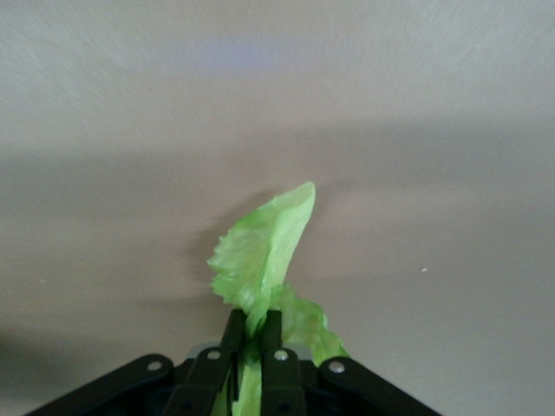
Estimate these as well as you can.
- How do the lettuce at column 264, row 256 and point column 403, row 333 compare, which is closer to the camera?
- Should be the lettuce at column 264, row 256.
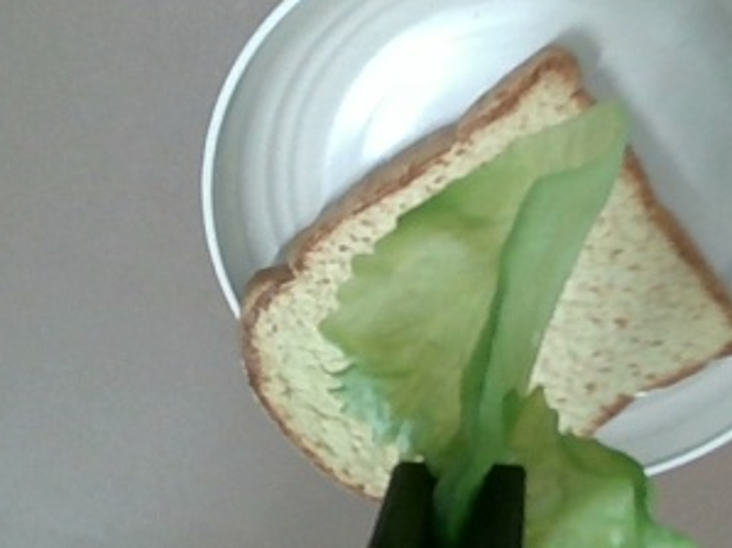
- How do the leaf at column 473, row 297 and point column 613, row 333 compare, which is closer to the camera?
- Should be the leaf at column 473, row 297.
